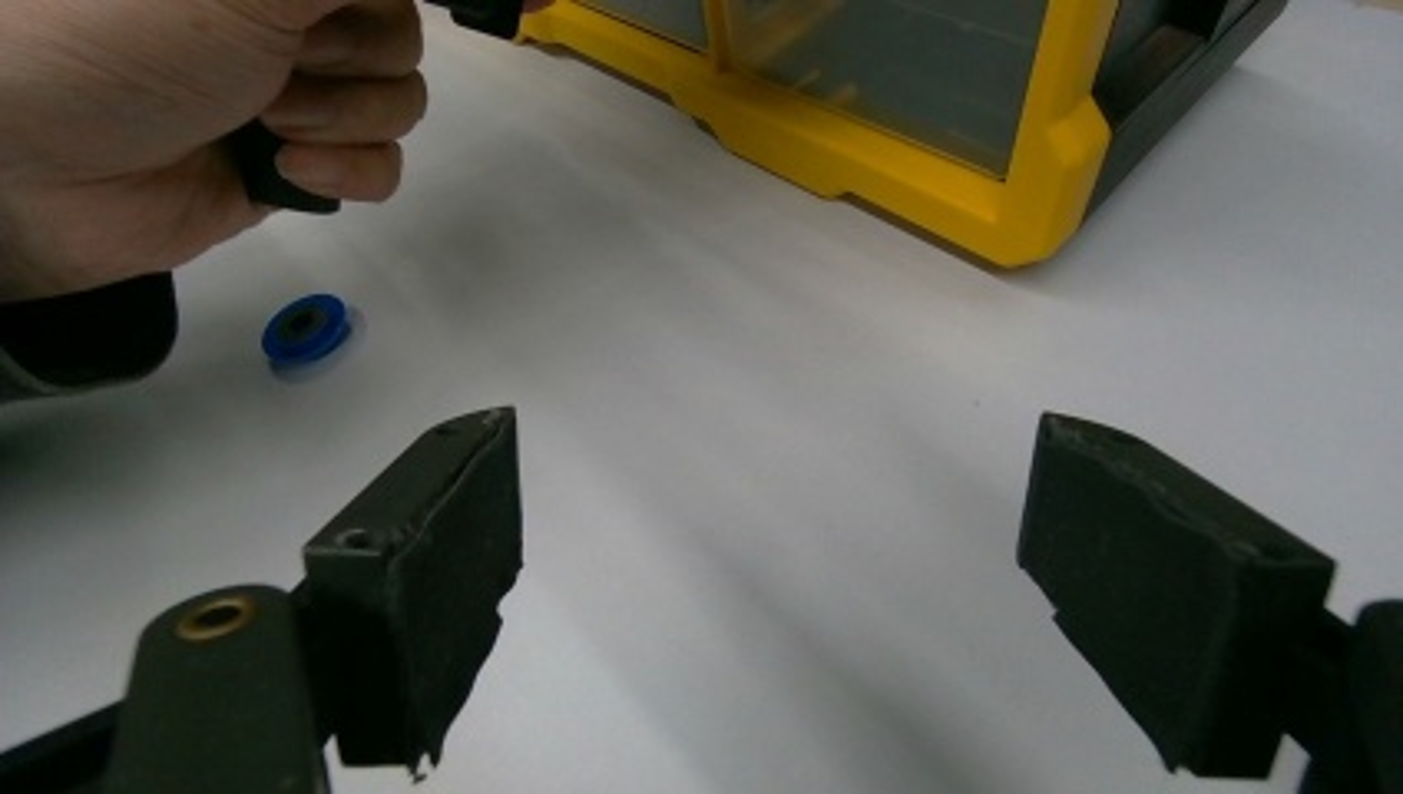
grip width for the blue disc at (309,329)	2.9 cm
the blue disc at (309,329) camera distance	24.1 cm
